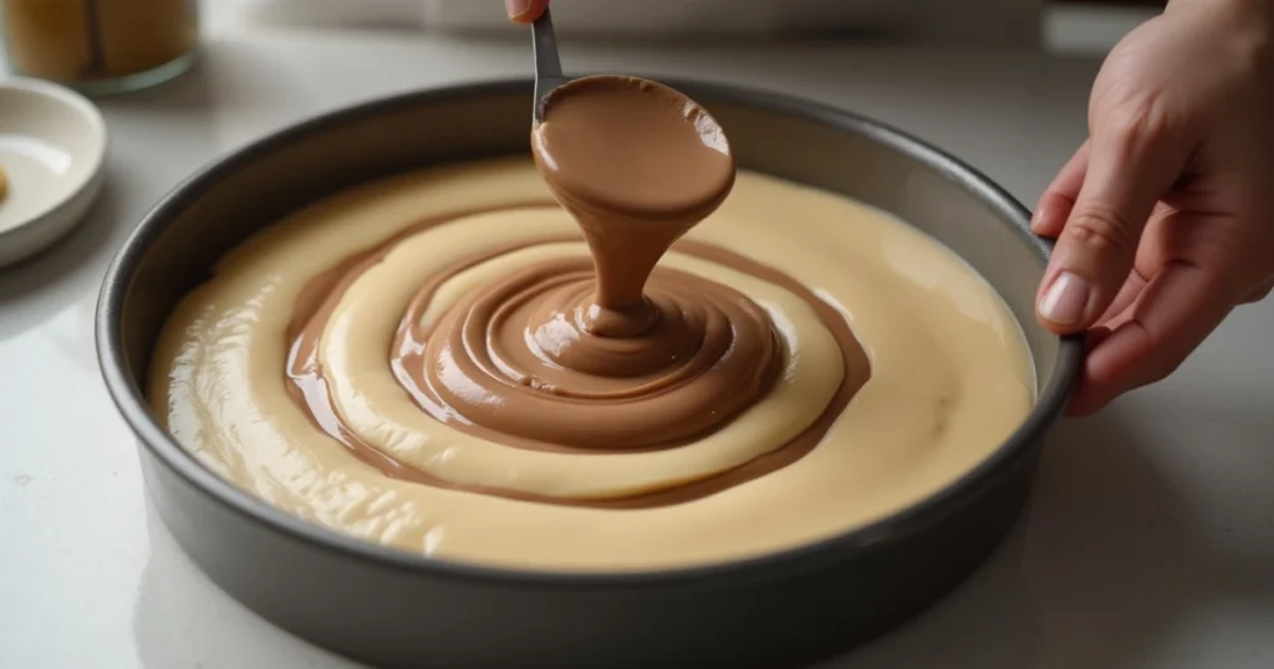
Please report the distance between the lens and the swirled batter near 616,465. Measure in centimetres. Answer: It's about 51.5 centimetres away.
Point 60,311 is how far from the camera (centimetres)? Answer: About 61.0 centimetres.
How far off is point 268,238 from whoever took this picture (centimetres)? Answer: Somewhere near 61.9 centimetres.
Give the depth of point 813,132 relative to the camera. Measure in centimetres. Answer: Its depth is about 64.5 centimetres.
